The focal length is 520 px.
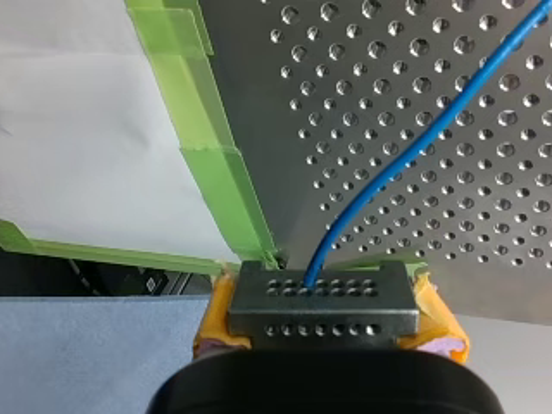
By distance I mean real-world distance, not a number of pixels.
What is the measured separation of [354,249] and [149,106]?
167 mm

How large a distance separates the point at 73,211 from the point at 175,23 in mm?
242

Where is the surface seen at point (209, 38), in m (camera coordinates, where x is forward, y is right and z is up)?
(0.280, -0.035, 0.088)

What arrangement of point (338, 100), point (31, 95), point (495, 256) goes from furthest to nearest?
point (31, 95)
point (495, 256)
point (338, 100)

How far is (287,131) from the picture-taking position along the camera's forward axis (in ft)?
1.012

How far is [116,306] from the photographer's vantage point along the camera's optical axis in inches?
18.81

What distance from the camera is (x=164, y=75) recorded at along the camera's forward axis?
1.016 feet

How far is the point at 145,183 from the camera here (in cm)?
39.6

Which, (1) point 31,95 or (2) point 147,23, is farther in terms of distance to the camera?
(1) point 31,95

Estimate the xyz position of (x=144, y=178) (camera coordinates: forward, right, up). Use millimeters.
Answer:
(391, -97, 21)

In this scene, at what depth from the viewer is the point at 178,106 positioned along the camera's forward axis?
324mm

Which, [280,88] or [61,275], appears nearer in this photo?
[280,88]

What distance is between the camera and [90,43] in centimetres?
31.4

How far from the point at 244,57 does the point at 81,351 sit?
1.212ft

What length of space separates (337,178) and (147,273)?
0.673 metres

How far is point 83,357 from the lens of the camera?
52.7 cm

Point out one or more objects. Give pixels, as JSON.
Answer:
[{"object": "grey perforated block", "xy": [325, 302]}]

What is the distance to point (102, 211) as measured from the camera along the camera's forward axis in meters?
0.447
